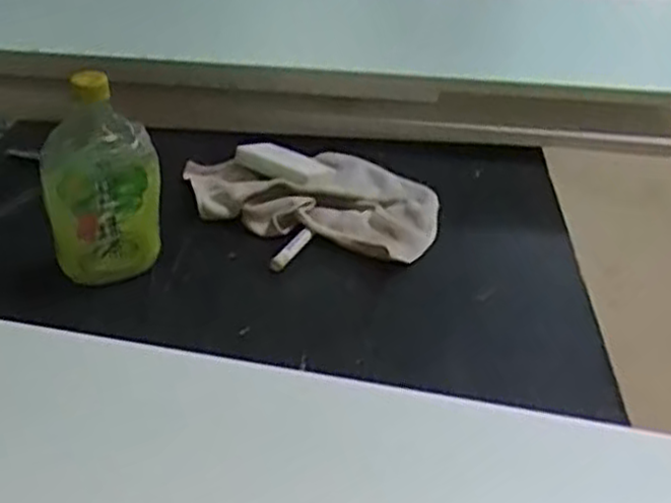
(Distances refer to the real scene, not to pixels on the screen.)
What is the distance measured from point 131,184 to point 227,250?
14.5 cm

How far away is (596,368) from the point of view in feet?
2.222

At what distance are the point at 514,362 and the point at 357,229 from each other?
0.220 metres

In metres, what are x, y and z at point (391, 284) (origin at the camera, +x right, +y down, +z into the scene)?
(0.052, 0.031, 0.748)

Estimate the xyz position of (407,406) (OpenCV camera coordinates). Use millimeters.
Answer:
(56, 121, 619)

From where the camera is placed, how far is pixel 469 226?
2.822 feet

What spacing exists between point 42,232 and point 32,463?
242mm

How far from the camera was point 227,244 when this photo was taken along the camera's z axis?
803 mm

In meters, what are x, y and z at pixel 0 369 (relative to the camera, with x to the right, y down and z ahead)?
(-0.311, 0.110, 0.716)

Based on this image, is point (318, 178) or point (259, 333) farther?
point (318, 178)

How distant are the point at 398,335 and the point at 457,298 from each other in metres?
0.075

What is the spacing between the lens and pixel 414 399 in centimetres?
61.2

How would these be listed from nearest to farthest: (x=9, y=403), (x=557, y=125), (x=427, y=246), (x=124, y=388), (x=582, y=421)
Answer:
1. (x=582, y=421)
2. (x=124, y=388)
3. (x=9, y=403)
4. (x=427, y=246)
5. (x=557, y=125)

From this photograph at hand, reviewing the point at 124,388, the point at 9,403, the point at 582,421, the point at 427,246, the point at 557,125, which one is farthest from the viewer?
the point at 557,125

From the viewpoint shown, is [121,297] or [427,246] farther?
[427,246]

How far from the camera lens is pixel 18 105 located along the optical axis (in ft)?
3.426

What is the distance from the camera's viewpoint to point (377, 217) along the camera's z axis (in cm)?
84.6

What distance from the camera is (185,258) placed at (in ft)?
2.562

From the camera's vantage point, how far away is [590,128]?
1.065m

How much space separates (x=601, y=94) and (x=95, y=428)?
0.748m

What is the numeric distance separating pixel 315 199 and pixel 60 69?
1.268 ft

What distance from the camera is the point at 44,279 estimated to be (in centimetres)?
76.1

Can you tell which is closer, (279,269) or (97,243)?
(97,243)
